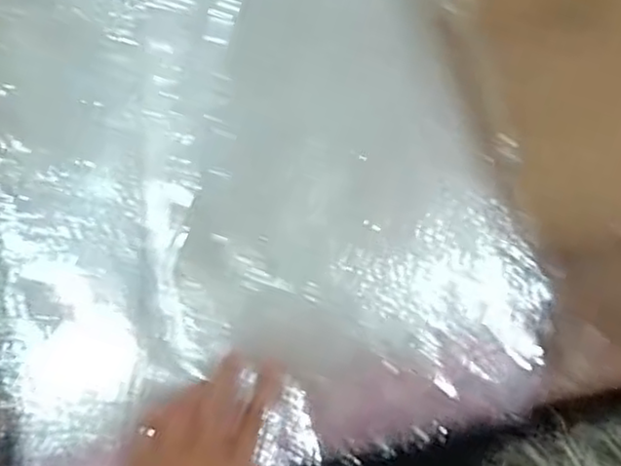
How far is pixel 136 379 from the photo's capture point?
0.468 meters

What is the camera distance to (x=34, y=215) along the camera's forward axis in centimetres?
46.0

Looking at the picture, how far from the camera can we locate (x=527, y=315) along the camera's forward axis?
453mm

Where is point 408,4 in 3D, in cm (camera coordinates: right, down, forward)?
(7.9, -18.0, 53.2)

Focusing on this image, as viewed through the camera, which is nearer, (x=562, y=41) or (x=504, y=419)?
(x=504, y=419)

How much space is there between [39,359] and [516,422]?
0.961 feet

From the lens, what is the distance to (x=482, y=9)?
0.535 metres

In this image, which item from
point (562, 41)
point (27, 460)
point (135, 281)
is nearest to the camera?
point (27, 460)

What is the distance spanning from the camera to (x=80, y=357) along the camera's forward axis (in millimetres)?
456

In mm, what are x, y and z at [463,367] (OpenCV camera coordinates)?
(99, 84, 451)

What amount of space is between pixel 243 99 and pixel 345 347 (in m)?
0.193

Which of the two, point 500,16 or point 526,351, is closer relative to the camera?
point 526,351

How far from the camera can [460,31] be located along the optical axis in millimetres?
529

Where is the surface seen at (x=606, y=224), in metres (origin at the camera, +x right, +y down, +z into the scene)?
(0.213, -0.006, 0.488)

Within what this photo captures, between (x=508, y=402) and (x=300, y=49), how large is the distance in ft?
0.942

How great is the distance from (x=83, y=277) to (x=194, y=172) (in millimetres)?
101

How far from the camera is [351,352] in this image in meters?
0.466

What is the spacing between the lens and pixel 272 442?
0.463 meters

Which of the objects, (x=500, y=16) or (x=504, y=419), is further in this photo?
(x=500, y=16)

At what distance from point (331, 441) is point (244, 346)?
0.083 m

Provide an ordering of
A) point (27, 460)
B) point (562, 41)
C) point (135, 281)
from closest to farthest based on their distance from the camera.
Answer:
point (27, 460), point (135, 281), point (562, 41)

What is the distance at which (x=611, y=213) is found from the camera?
48.9 cm

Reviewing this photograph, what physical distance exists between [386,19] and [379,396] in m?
0.277
